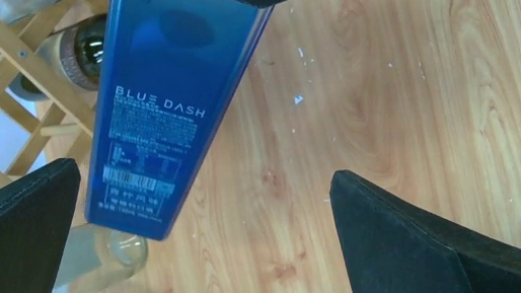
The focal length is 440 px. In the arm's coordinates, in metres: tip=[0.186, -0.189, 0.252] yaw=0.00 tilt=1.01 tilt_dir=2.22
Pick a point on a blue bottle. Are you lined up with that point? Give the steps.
Blue bottle: at (183, 32)
Where the gripper would land if lowered straight down: (431, 116)
Offset right in the picture ≈ -0.028 m
Offset up in the picture ≈ 0.048 m
Picture right, in the arm's axes = (cos(yaw), sin(yaw)) = (cos(0.00), sin(0.00)) = (1.000, 0.000)
Picture up, in the arm's axes = (-sin(yaw), cos(yaw)) = (0.000, 1.000)
Move = offset right × picture right + offset up × picture up = -0.028 × (1.000, 0.000) + 0.048 × (0.000, 1.000) = (-0.028, 0.048) m
Goal = tip + move = (0.186, -0.189) + (-0.028, 0.048) = (0.158, -0.141) m
Distance to move = √((-0.028)² + 0.048²) = 0.056 m
Lined up (within 0.02 m)? 0.056 ≥ 0.02, so no
